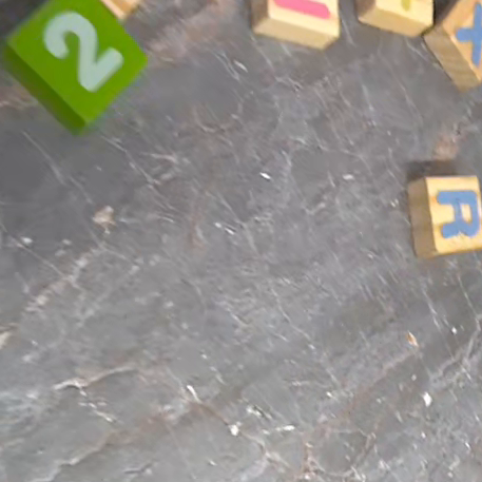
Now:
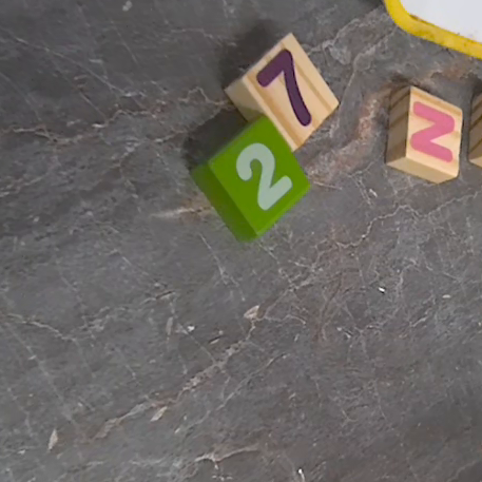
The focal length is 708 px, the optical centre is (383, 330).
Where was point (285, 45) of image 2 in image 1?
out of view
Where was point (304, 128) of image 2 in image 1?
out of view
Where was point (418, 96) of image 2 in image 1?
out of view
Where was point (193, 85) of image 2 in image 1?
out of view
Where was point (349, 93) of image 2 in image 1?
out of view
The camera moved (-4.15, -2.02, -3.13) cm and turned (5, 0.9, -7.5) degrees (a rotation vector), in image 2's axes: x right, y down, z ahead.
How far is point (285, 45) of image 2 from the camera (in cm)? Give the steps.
Match in image 1: out of view, so can't triangulate
Depth by eye: about 25.6 cm
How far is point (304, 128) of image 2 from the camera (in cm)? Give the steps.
Match in image 1: out of view, so can't triangulate
Depth by eye: about 25.9 cm
